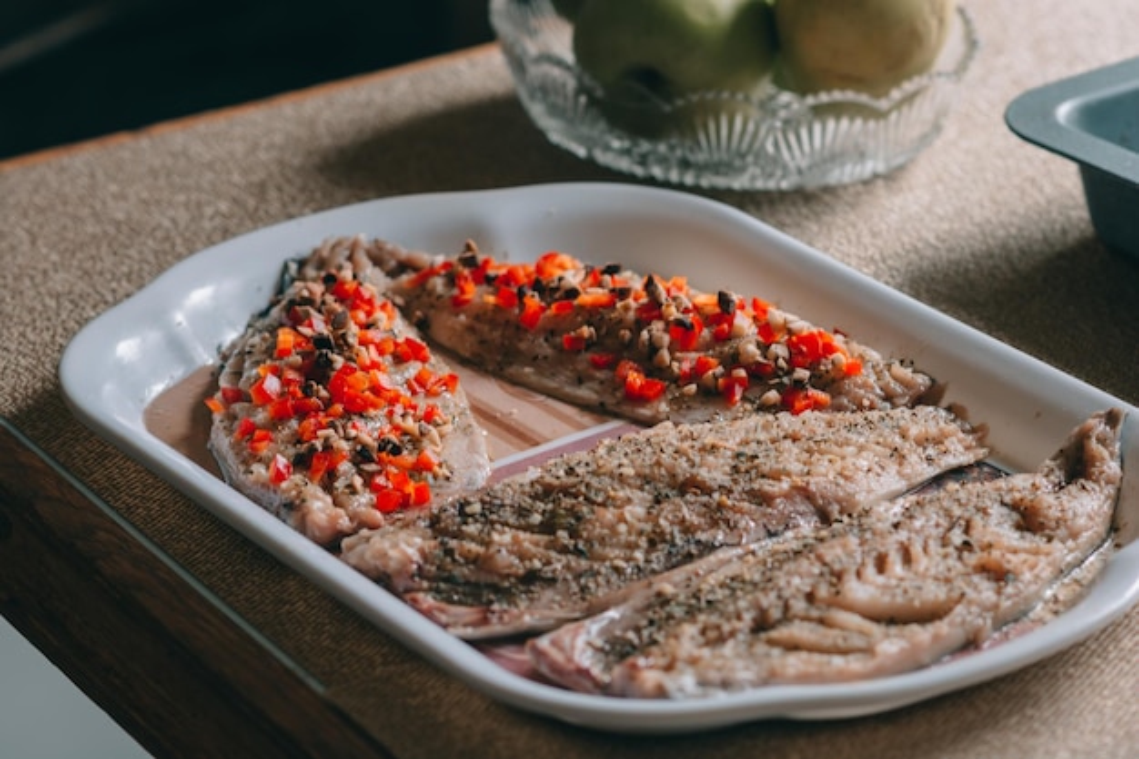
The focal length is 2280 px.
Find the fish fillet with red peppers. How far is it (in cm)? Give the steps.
Location: (635, 339)
Opposite edges: (390, 290), (930, 399)
Span in the image = √((930 - 390)² + (399 - 290)²) = 551 px
Physical span ≈ 20.2 cm
Distance from the camera = focal length × physical span / span in the image = 2280 × 20.2 / 551 = 83.6 cm
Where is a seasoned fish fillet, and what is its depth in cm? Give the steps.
Location: (648, 510)
Opposite edges: (370, 576), (970, 428)
Span in the image = √((970 - 370)² + (576 - 428)²) = 618 px
Physical span ≈ 19.8 cm
Distance from the camera = focal length × physical span / span in the image = 2280 × 19.8 / 618 = 73.0 cm
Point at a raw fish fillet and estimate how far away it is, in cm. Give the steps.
Location: (856, 585)
Opposite edges: (550, 678), (1112, 503)
Span in the image = √((1112 - 550)² + (678 - 503)²) = 589 px
Physical span ≈ 17.6 cm
Distance from the camera = focal length × physical span / span in the image = 2280 × 17.6 / 589 = 68.1 cm
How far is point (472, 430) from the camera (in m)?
0.797
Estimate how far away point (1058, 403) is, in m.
0.773
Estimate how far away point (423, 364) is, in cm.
83.4
